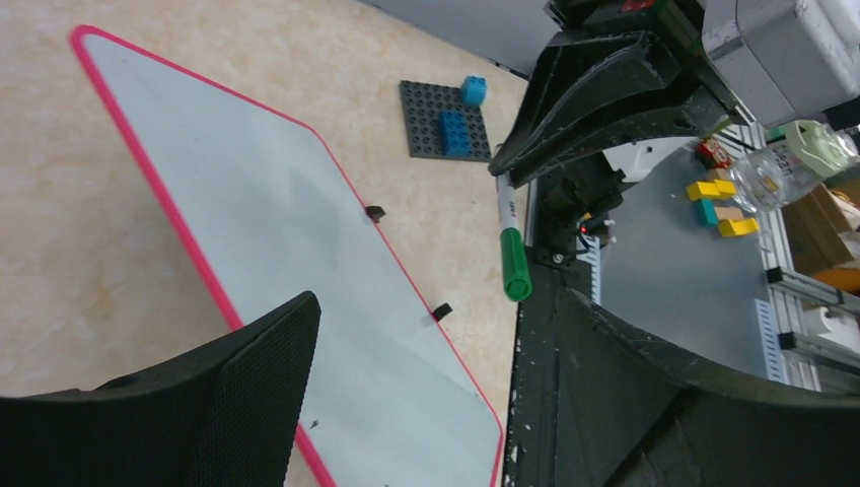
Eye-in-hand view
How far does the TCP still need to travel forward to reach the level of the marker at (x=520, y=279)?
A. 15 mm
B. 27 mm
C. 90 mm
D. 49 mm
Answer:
B.
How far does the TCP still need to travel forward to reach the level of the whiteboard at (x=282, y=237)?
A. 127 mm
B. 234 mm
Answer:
A.
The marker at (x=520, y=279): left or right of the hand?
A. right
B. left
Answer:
A.
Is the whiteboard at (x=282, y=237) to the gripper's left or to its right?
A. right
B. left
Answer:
B.
